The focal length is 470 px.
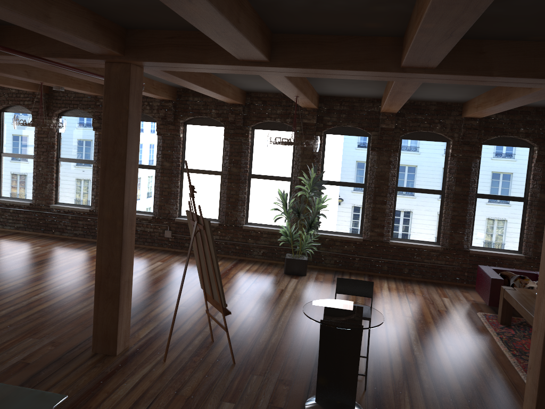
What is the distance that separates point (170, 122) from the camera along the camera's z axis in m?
9.70

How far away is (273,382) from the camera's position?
4.73 metres

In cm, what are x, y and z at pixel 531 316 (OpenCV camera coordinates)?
(313, 161, 569)

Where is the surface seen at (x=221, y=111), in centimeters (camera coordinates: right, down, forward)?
(-103, -144, 953)

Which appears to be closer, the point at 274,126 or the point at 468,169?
the point at 468,169

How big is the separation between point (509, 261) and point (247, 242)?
498 centimetres

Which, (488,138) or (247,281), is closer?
(247,281)

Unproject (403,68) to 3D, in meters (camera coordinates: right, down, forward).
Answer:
(1.16, -1.01, 4.17)

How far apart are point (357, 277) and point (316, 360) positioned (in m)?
3.81

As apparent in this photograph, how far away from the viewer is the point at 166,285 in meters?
7.56

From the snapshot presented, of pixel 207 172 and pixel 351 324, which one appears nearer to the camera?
pixel 351 324

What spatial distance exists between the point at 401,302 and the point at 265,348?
9.80 ft

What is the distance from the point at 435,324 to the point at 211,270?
11.8 ft

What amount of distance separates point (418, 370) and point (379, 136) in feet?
15.7

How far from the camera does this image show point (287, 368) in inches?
199

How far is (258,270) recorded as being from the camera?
29.1 ft

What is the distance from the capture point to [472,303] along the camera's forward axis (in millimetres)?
7805

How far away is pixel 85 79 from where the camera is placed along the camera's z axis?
6897mm

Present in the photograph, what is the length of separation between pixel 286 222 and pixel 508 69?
5702 millimetres

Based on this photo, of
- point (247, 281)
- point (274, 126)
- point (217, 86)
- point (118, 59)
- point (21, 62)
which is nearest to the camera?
point (118, 59)

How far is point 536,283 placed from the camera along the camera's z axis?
23.6ft

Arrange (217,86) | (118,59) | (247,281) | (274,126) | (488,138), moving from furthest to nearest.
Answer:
(274,126)
(488,138)
(247,281)
(217,86)
(118,59)

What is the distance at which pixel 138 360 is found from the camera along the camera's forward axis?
4.98 m
